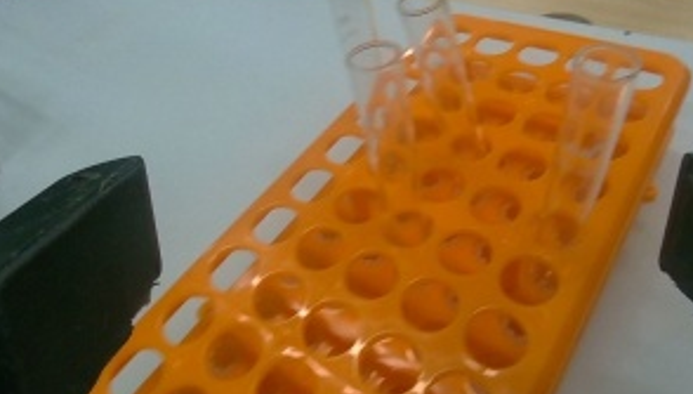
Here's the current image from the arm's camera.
- How far away from the viewer does the point at (675, 326) sit in millimeters? No need to be exact. Reply in plain English.
- The depth at the point at (675, 326) is 188 mm.
- quick q: the point at (38, 230) under 160 mm from the cam?
- Yes.
- How far is the point at (581, 274) from where the picture was taken in millimeters? No need to be exact. Reply in plain English.
- The point at (581, 274) lies at roughly 156 mm from the camera.
- I need to know: is the point at (288, 104) over 200 mm from the camera?
- Yes.
